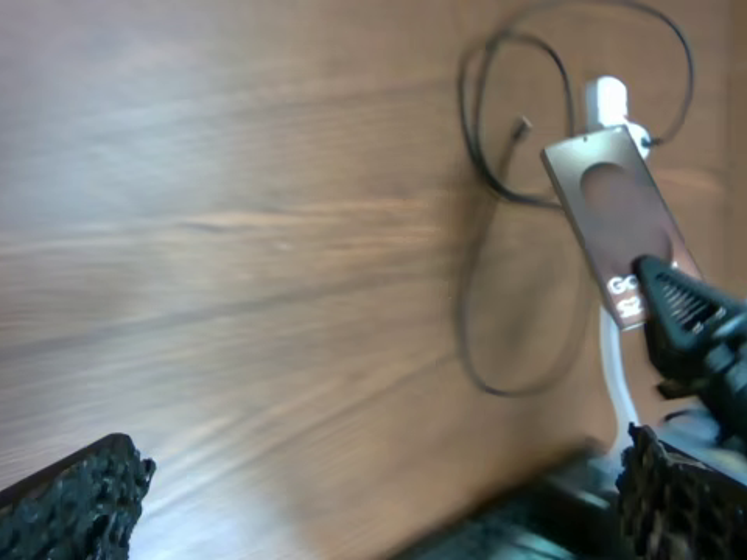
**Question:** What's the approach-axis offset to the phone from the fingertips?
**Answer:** approx. 13.0 inches

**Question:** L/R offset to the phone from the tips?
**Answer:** right 7.3 inches

